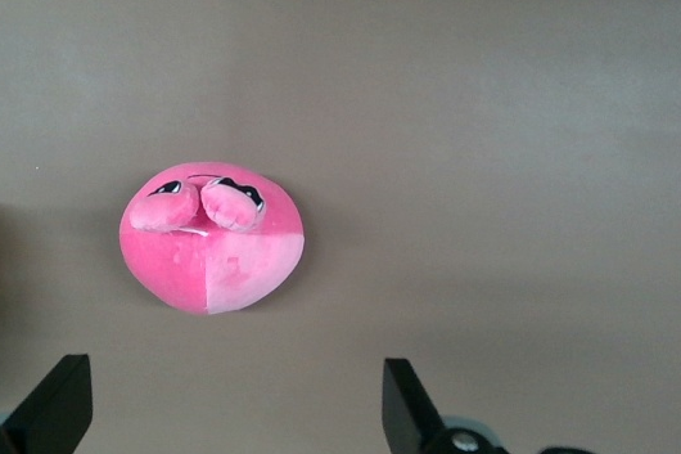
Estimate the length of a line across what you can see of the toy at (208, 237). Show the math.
Real size ~ 15.8 cm
Edge pixels: (154, 292), (268, 179)
Size in pixels = sqrt((268 - 154)**2 + (292 - 179)**2) = 161 px
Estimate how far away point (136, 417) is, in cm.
60.2
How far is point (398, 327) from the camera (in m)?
0.589
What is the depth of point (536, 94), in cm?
57.0
